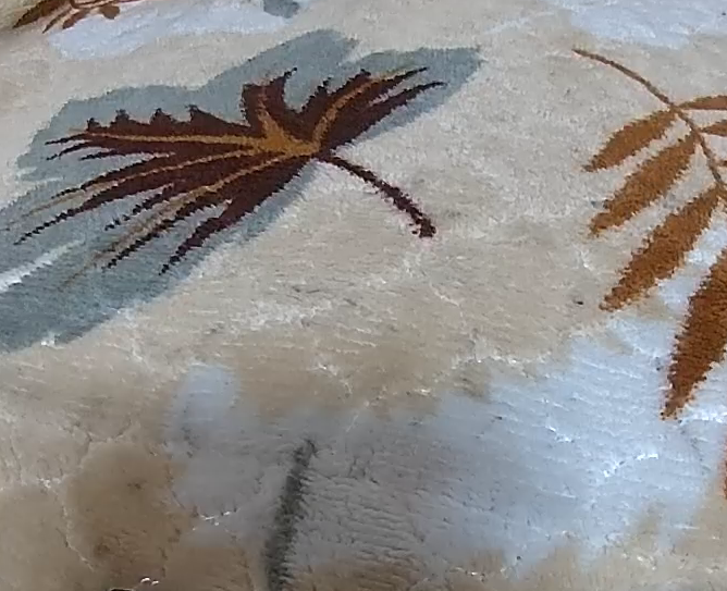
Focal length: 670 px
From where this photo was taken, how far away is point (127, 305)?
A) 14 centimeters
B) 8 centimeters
A)
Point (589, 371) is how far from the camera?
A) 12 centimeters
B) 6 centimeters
A)
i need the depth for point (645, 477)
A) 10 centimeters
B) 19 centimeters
A)
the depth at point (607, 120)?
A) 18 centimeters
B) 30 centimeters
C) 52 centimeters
A)
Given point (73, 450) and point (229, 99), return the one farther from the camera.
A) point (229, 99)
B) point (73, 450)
A)
